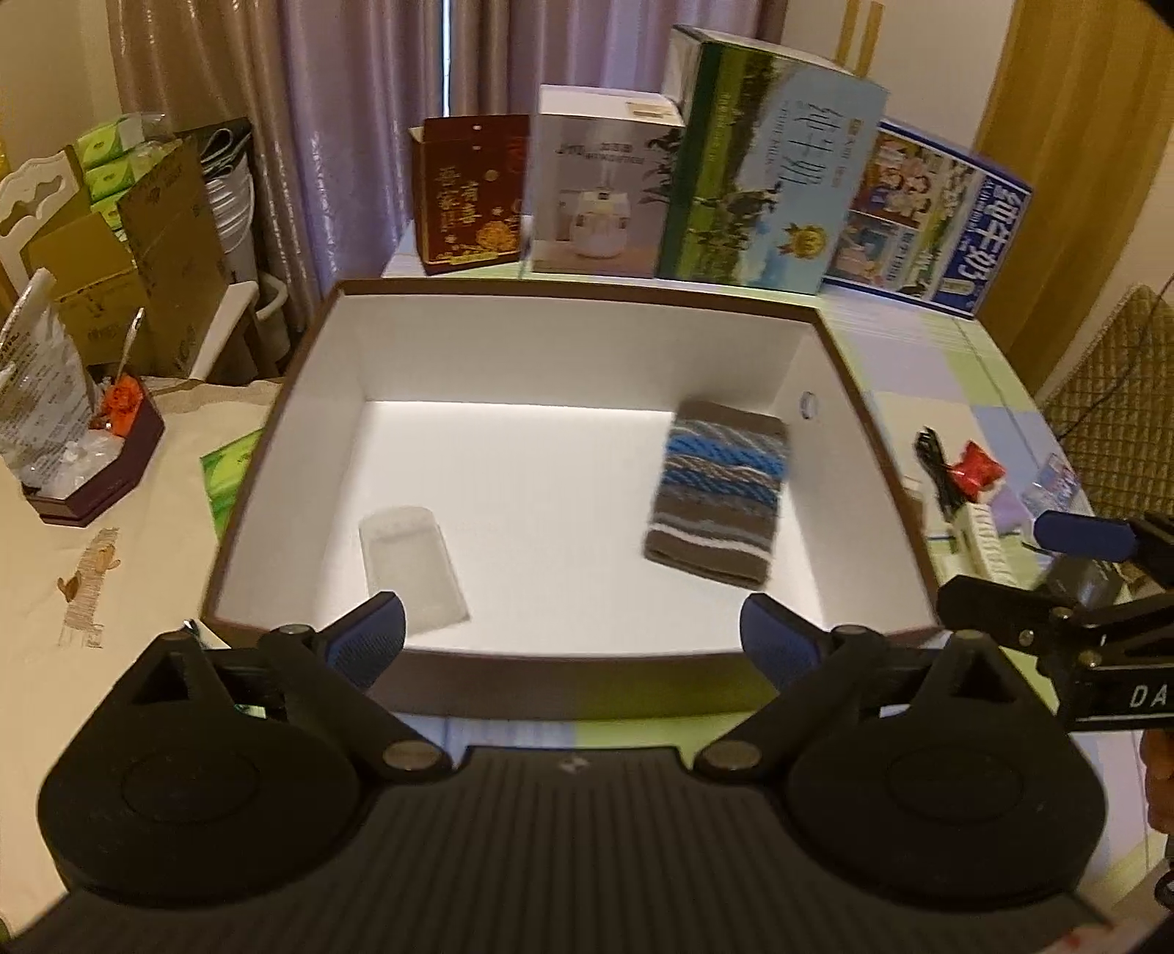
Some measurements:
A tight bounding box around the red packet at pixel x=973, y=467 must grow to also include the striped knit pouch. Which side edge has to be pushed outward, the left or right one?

Left

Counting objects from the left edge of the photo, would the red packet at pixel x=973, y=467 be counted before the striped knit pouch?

No

